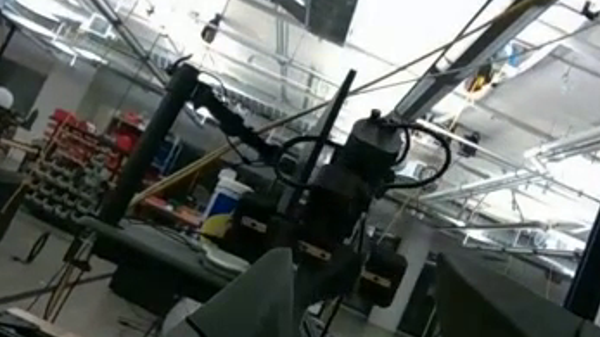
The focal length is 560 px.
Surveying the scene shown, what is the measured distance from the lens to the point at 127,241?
117.3cm

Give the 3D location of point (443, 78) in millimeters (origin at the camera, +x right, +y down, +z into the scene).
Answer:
(955, -596, 3700)

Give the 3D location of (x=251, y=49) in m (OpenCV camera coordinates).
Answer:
(-0.444, -1.105, 5.231)

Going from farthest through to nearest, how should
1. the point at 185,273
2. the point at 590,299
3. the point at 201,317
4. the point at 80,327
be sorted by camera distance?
1. the point at 80,327
2. the point at 185,273
3. the point at 590,299
4. the point at 201,317

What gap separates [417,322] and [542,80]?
224.9 cm

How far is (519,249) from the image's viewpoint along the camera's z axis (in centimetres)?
519.0

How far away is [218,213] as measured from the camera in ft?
5.447

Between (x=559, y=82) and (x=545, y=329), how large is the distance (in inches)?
170.18

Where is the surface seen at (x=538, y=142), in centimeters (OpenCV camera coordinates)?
(208.8, -22.6, 482.5)

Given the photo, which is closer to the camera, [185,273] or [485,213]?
[185,273]

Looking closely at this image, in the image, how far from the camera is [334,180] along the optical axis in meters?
0.569

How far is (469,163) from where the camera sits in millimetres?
5336

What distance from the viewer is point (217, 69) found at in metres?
5.328

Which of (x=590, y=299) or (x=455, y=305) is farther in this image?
(x=590, y=299)

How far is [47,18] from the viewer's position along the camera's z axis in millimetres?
5189

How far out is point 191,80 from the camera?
4.036 feet

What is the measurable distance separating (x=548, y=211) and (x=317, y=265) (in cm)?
520.2

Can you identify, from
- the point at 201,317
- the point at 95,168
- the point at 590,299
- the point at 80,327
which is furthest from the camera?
the point at 95,168

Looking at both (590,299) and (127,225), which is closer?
(590,299)

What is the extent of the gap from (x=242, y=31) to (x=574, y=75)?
112.45 inches

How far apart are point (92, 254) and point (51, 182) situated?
11.965 feet

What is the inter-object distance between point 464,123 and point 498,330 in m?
5.310

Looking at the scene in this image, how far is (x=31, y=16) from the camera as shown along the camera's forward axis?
519.6 cm
